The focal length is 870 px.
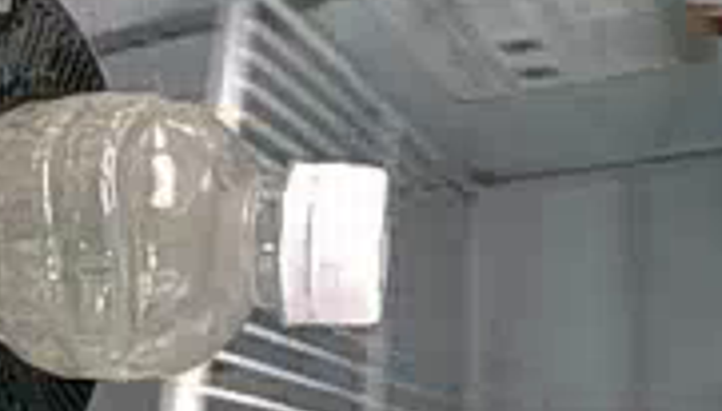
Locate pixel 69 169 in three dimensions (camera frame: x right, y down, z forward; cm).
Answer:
(-4.4, -0.5, 13.3)

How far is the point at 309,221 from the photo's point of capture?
14.6 centimetres

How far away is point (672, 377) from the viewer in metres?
0.612

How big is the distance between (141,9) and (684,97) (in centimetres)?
33.4

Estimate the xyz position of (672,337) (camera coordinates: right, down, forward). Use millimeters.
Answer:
(225, 95, 620)

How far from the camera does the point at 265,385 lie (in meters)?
0.423

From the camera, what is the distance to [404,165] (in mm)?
592

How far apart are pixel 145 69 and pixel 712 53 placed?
0.345 m

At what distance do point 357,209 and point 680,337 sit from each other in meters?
0.531

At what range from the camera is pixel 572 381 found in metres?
0.644

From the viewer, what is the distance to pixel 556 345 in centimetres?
65.8

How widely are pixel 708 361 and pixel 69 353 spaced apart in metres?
0.557

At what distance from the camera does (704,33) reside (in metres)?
0.470

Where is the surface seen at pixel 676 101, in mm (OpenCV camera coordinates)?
(201, -66, 548)

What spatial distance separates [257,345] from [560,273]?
32.3cm

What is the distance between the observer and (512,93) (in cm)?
55.8

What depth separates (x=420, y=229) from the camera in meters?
0.625

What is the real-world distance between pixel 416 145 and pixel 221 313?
0.471 metres
